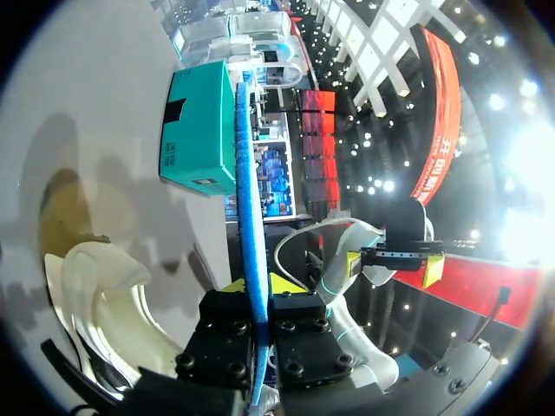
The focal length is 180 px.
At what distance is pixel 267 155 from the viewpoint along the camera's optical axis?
6.077 m

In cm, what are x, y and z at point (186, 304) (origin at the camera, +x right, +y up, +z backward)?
(-21.2, -24.3, -37.7)

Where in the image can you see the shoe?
(105, 303)

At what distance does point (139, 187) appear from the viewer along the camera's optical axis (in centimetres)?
25.9

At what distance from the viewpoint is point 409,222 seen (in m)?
0.208

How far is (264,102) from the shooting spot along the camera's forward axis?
5704 mm

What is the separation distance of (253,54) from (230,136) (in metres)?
5.593

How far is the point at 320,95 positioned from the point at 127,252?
717.8 centimetres

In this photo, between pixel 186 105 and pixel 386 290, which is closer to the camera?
pixel 186 105

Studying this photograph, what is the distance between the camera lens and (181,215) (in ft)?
1.430

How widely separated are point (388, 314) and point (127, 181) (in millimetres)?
6122

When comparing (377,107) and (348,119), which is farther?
(348,119)

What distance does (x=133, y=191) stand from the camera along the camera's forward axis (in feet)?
0.794

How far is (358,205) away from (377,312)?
359.0 cm

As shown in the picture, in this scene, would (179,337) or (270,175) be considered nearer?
(179,337)

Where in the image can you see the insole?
(247,199)

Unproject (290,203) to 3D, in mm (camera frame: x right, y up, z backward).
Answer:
(608, 144, -6143)

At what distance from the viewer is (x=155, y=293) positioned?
265 millimetres

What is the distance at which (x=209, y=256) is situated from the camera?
2.035 ft
